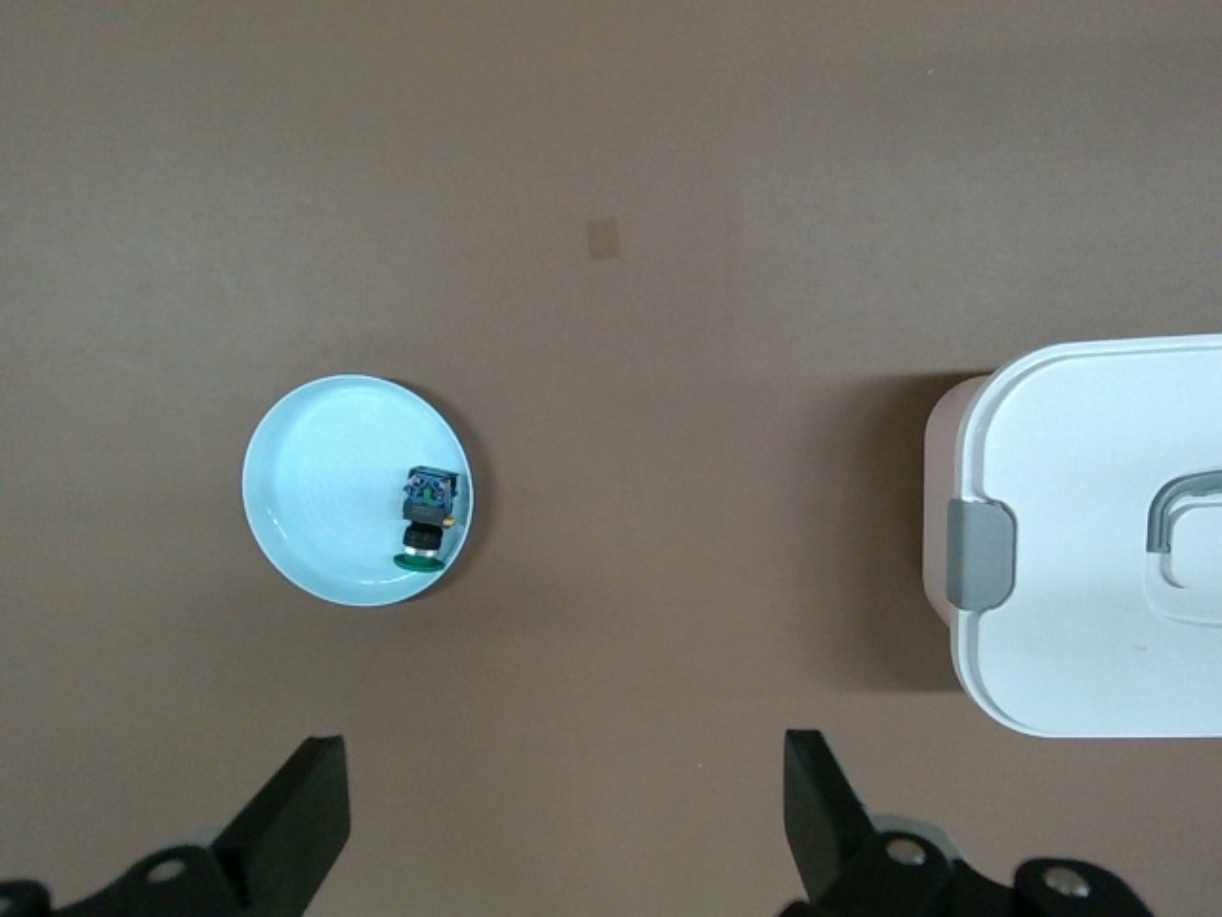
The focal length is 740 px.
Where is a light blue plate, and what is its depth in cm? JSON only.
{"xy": [333, 453], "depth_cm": 59.6}
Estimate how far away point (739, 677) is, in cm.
60.8
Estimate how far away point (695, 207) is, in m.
0.559
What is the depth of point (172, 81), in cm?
56.6
